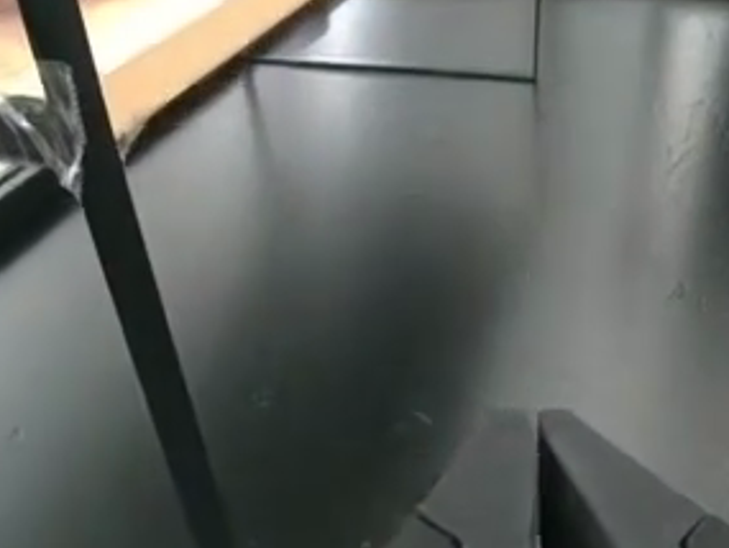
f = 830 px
the spot at pixel x=515, y=349 camera range: 30 cm
the spot at pixel x=656, y=393 camera range: 27 cm
the spot at pixel x=382, y=108 camera range: 49 cm
